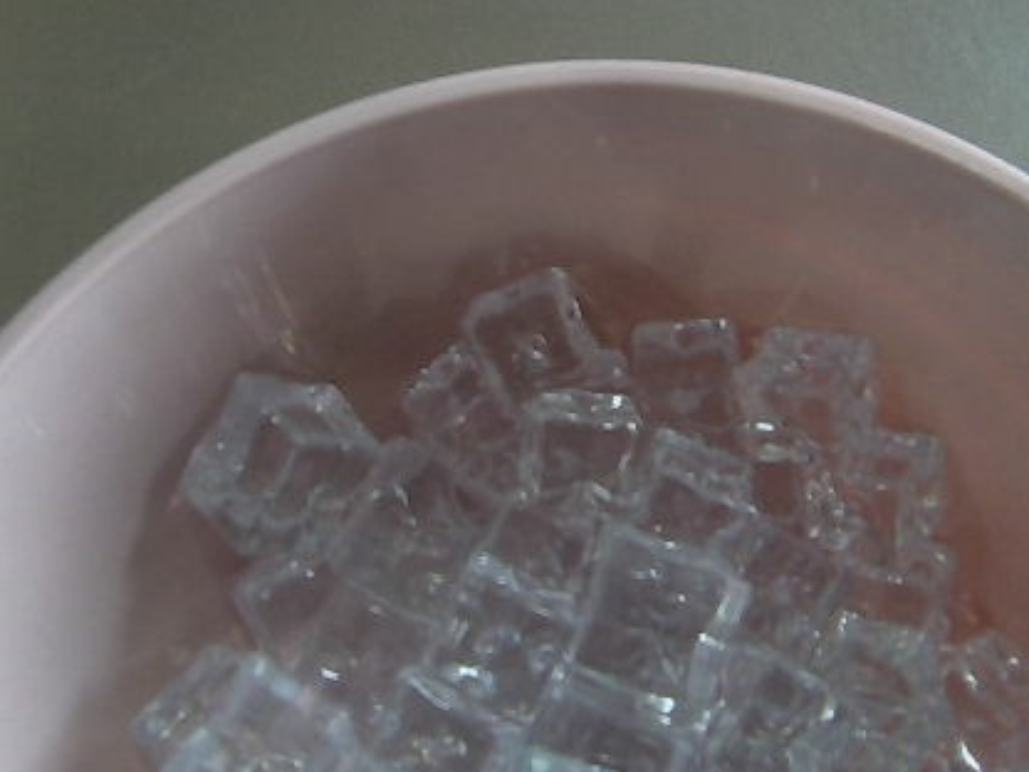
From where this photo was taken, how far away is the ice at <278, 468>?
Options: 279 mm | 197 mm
197 mm
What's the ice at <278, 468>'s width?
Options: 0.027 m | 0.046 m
0.027 m
